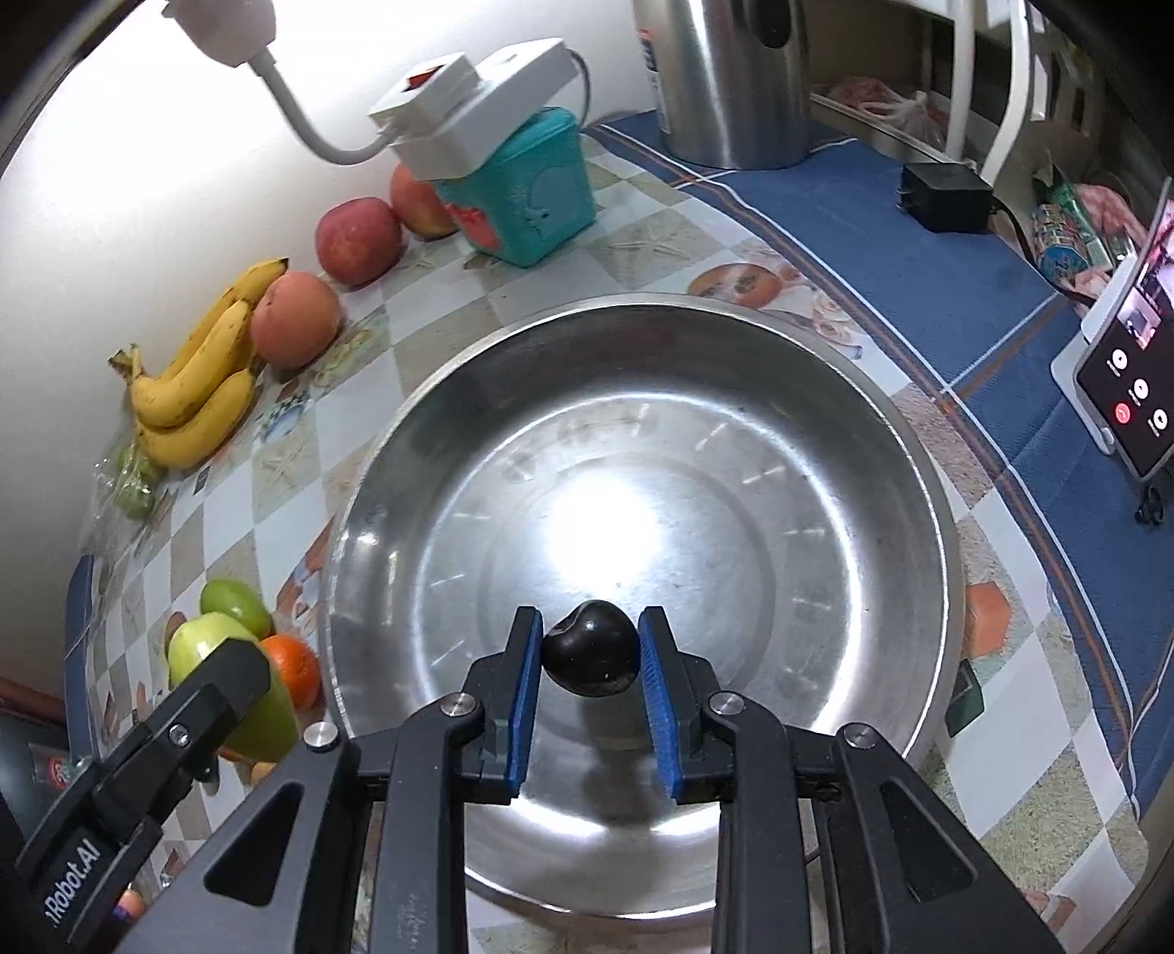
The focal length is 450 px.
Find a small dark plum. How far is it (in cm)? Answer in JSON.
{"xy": [591, 654], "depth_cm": 11.3}
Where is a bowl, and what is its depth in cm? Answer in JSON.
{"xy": [587, 529], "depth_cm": 17.6}
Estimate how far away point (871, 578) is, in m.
0.135
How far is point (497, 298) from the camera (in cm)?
24.2
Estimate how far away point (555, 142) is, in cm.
18.5
